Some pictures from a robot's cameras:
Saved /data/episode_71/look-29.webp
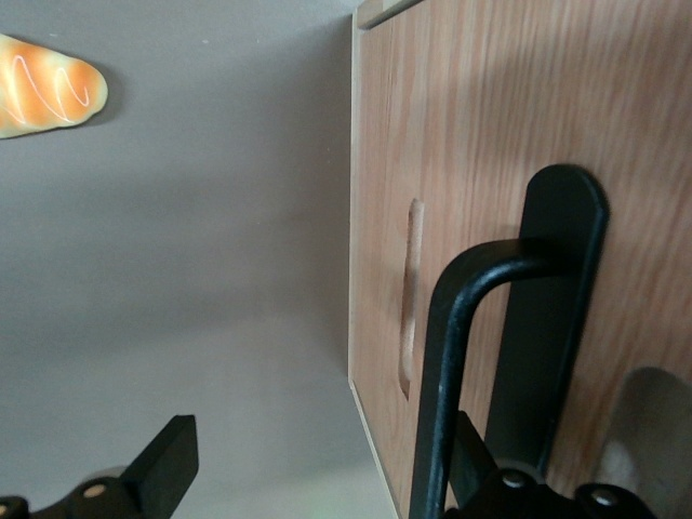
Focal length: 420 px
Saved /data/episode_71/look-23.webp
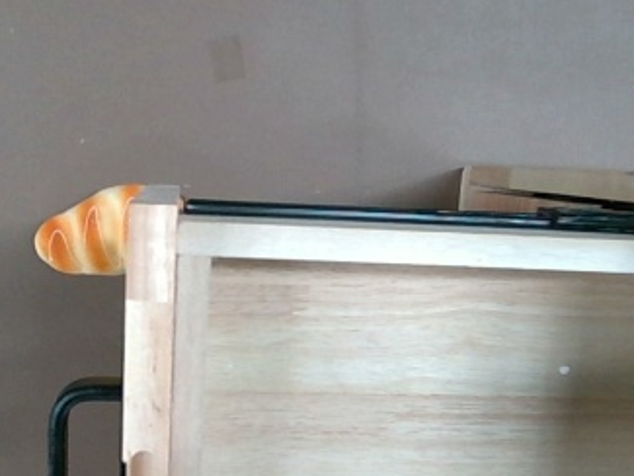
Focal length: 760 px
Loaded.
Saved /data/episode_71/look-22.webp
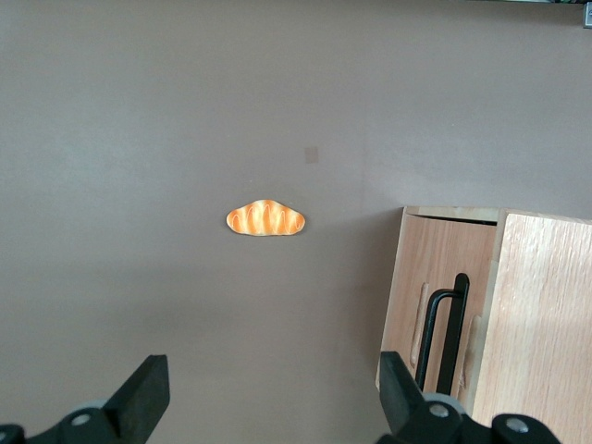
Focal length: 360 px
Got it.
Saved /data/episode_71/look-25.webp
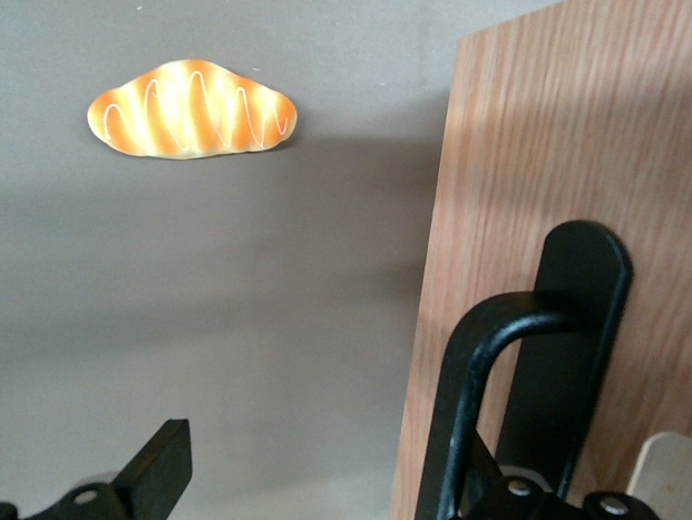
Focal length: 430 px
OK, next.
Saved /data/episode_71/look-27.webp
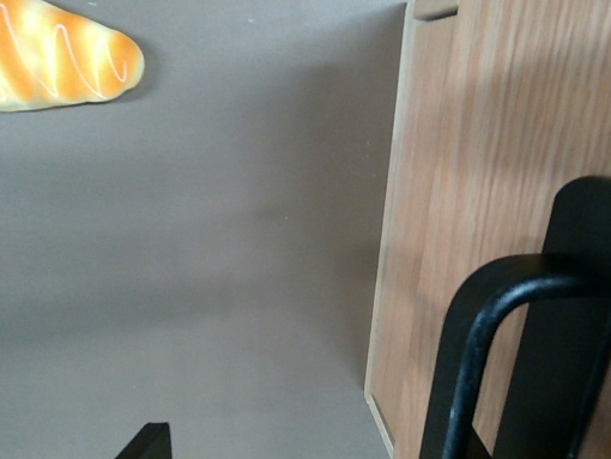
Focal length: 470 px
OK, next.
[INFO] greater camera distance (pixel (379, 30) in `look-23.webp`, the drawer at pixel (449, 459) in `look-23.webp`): Pixel (379, 30) in `look-23.webp`
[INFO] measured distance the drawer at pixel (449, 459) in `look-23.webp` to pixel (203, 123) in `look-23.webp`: 29.7 centimetres
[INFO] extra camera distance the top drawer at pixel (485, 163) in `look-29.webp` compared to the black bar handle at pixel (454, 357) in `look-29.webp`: 3.4 centimetres
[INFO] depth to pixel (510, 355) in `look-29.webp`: 14.1 centimetres
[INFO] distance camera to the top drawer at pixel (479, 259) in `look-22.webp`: 37.1 centimetres
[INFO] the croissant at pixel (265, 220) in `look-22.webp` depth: 61.8 centimetres
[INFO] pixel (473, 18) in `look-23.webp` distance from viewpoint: 58.3 centimetres
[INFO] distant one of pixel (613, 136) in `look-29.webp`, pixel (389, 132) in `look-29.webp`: Pixel (389, 132) in `look-29.webp`
